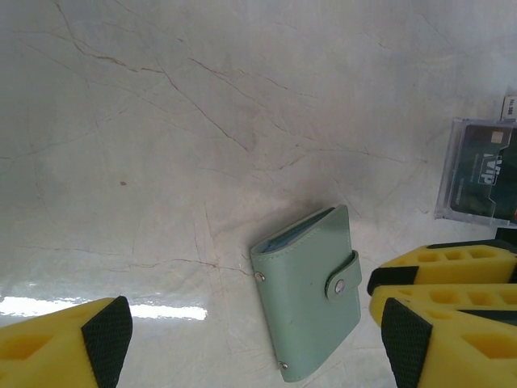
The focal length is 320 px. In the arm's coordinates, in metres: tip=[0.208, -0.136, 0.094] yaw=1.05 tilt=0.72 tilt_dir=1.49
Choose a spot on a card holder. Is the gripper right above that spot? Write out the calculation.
Card holder: at (305, 266)
Spot straight below the gripper: (153, 246)
Error right in the image ≈ 0.086 m
Error up in the image ≈ -0.027 m
Image right, in the arm's axes = (cos(yaw), sin(yaw)) = (cos(1.05), sin(1.05)) = (0.498, 0.867)
Image up, in the arm's axes = (-sin(yaw), cos(yaw)) = (-0.867, 0.498)
Move = error right × image right + error up × image up = 0.086 × (0.498, 0.867) + (-0.027) × (-0.867, 0.498) = (0.066, 0.061) m
Goal = tip + move = (0.208, -0.136) + (0.066, 0.061) = (0.274, -0.075) m
Length of the move = √(0.066² + 0.061²) = 0.090 m
Lined up (within 0.02 m)? 0.090 ≥ 0.02, so no
